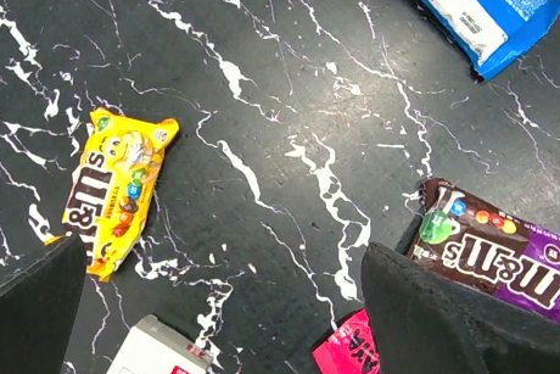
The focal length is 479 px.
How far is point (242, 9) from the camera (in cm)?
33.6
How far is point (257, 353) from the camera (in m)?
0.325
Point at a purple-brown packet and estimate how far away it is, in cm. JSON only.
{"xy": [521, 262], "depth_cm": 28.1}
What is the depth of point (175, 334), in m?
0.323
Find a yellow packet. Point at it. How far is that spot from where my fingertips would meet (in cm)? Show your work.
Where the fingertips would meet: at (220, 251), depth ≈ 14.9 cm
Yellow packet: at (120, 189), depth ≈ 31.9 cm
Ahead = object depth − fingertip depth = 31.9 − 14.9 = 17.0 cm
Right of the fingertips ≈ -6.9 cm
Down from the fingertips ≈ -2.0 cm
Total distance = √(ahead² + right² + down²) = √(17.0² + (-6.9)² + (-2.0)²) = 18.5 cm
